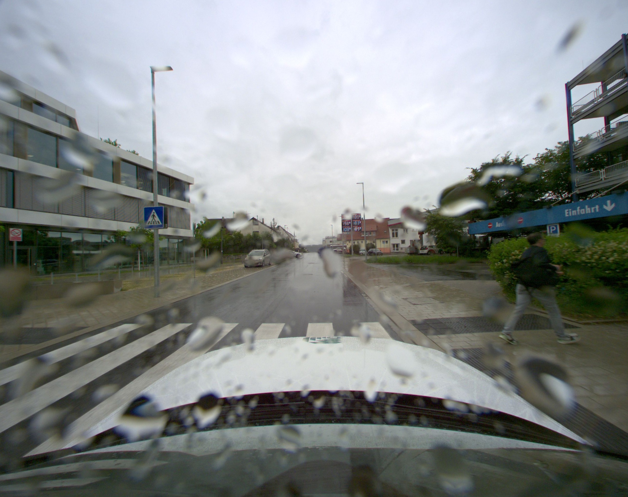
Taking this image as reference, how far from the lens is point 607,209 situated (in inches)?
456

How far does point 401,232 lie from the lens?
62.6 meters

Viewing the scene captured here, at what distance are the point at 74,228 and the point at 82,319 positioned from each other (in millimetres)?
26193

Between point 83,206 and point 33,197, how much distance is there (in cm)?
359

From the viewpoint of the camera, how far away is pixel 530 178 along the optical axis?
66.6 ft

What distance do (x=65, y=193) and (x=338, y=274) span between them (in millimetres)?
36328

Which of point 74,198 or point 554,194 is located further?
point 74,198

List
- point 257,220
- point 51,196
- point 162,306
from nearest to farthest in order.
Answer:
point 162,306
point 51,196
point 257,220

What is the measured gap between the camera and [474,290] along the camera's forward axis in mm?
7296

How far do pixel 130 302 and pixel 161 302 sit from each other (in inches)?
34.3

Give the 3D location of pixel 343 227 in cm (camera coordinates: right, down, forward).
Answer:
(446, -335, 4125)

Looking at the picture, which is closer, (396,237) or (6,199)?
(6,199)

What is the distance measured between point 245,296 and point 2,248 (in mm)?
25939

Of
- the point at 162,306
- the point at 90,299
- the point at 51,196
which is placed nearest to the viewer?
the point at 162,306

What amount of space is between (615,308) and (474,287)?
3302 millimetres

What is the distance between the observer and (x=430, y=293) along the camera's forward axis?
7300mm

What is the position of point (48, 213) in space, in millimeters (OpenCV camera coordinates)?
(-24122, -2967, 20960)

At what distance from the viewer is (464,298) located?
6432 mm

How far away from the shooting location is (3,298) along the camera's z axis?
7713mm

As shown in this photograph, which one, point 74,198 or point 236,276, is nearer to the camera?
point 236,276

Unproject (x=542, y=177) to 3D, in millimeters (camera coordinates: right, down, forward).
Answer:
(20206, -6176, 21149)

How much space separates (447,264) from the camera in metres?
18.6

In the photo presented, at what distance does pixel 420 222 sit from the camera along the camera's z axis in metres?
34.5
